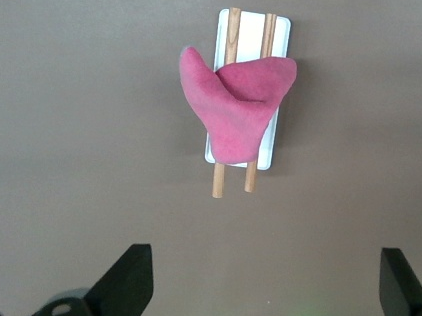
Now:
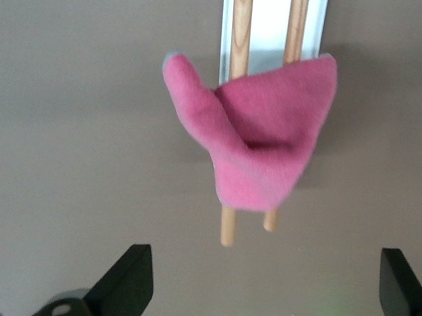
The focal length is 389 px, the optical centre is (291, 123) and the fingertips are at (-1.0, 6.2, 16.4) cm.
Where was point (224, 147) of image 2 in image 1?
[221, 100]
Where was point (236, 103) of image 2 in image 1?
[228, 79]
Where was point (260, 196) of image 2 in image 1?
[243, 143]
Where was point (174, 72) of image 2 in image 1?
[188, 57]
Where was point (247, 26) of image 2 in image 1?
[237, 30]
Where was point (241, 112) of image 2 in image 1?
[232, 84]
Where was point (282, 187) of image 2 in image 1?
[259, 126]
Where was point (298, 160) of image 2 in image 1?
[270, 108]
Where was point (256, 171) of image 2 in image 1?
[242, 114]
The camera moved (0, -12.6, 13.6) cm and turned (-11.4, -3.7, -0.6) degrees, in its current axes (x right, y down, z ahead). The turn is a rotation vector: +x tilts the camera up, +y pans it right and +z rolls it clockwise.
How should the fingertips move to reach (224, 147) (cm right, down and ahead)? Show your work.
In image 1: (221, 100)
Lens distortion: small
With the camera's turn undone = (221, 100) rotated by (11.4, 3.7, 0.6) degrees = (246, 20)
Parallax in y = 20 − 147 = -127 px
Pixels from centre = 20 − 123 = -103 px
Depth = (focal length × move down − pixels from centre × move ahead) / parallax = (389 × (-12.6) − (-103) × 13.6) / (-127) = (-4901.4 − (-1400.8)) / (-127) = -3500.6 / (-127) = 27.6 cm
Right of the camera = (x − centre x) × depth / focal length = (224 − 291) × 27.6 / 389 = -4.8 cm
Down from the camera = (y − centre y) × depth / focal length = (147 − 123) × 27.6 / 389 = 1.7 cm
From the fingertips = (right, down, depth) − fingertips = (-4.8, 1.7, 27.6) − (-1.0, 6.2, 16.4) = (-3.8, -4.5, 11.2) cm
Between the fingers? no
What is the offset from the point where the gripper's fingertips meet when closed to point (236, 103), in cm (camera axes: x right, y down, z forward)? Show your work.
In image 1: (228, 79)
Lens distortion: small
With the camera's turn undone = (228, 79) rotated by (11.4, 3.7, 0.6) degrees = (252, -2)
Parallax in y = -2 − 103 = -105 px
Pixels from centre = -2 − 123 = -125 px
Depth = (focal length × move down − pixels from centre × move ahead) / parallax = (389 × (-12.6) − (-125) × 13.6) / (-105) = (-4901.4 − (-1700)) / (-105) = -3201.4 / (-105) = 30.5 cm
Right of the camera = (x − centre x) × depth / focal length = (236 − 291) × 30.5 / 389 = -4.3 cm
Down from the camera = (y − centre y) × depth / focal length = (103 − 123) × 30.5 / 389 = -1.6 cm
From the fingertips = (right, down, depth) − fingertips = (-4.3, -1.6, 30.5) − (-1.0, 6.2, 16.4) = (-3.3, -7.8, 14.1) cm
Between the fingers? no
